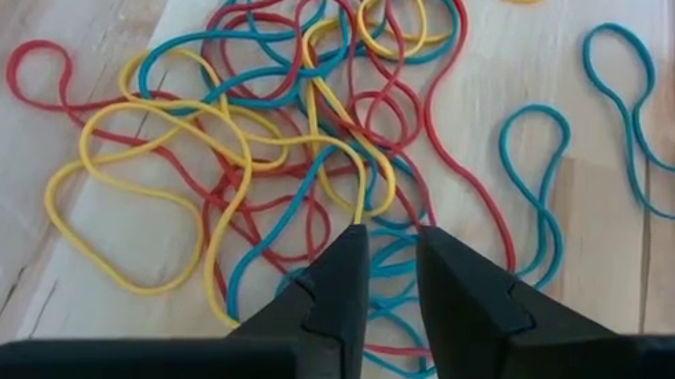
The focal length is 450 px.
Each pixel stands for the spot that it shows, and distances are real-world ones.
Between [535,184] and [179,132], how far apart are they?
145 millimetres

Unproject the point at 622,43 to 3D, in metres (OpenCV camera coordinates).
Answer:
(0.137, -0.070, 0.206)

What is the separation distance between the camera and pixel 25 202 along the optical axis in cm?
16.5

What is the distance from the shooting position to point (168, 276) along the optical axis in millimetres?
163

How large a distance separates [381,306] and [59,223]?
118 millimetres

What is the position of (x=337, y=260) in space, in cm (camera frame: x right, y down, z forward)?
(0.0, 1.3, 8.4)

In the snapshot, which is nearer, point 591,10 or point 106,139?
point 106,139

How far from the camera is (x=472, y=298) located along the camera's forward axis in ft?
0.238

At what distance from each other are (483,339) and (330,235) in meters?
0.105

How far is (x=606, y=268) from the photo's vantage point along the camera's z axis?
17.7 centimetres

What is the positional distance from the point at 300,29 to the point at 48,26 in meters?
0.101

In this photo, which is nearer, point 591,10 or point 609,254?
point 609,254

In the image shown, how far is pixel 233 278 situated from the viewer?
0.162m

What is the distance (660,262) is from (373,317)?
12.2cm

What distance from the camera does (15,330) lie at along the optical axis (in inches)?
6.09

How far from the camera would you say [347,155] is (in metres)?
0.177

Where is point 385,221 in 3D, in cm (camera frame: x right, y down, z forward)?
(1.9, 1.2, 17.2)

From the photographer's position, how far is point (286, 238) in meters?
0.169

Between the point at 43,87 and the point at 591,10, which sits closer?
the point at 43,87

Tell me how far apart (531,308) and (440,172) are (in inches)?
4.63

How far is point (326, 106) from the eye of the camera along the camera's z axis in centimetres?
17.8
